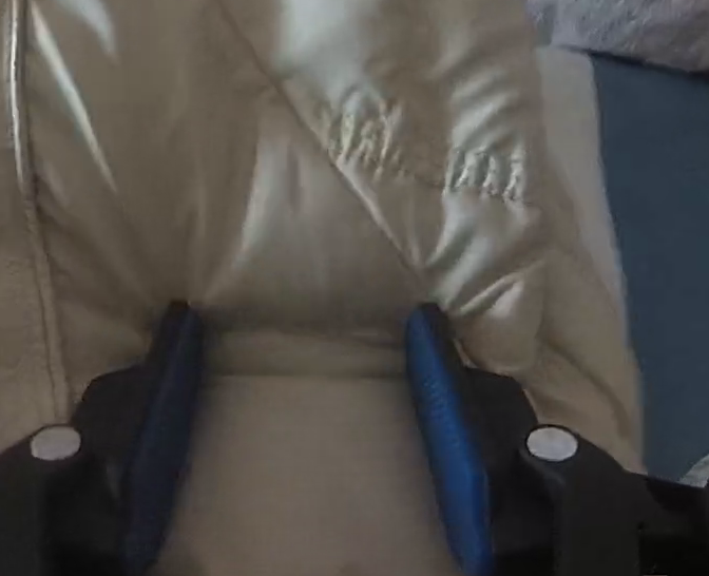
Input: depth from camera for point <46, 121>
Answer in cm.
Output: 11.2 cm.
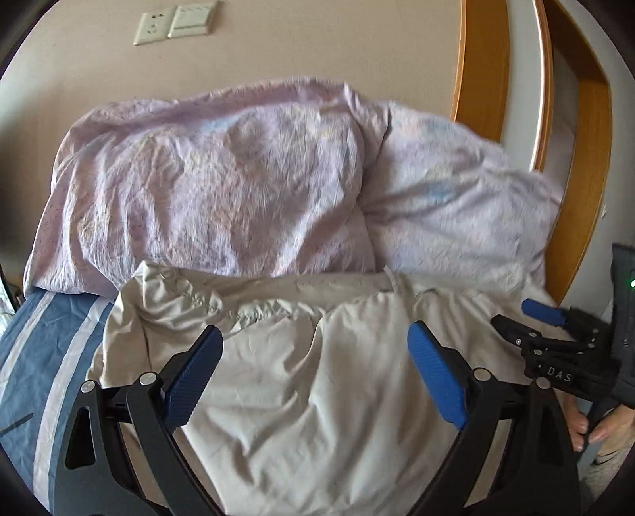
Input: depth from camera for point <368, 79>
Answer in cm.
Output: 36.1 cm.
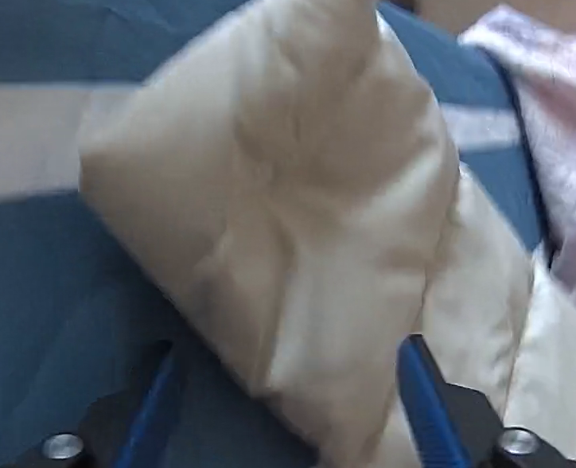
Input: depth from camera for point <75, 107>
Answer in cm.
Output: 10.5 cm.
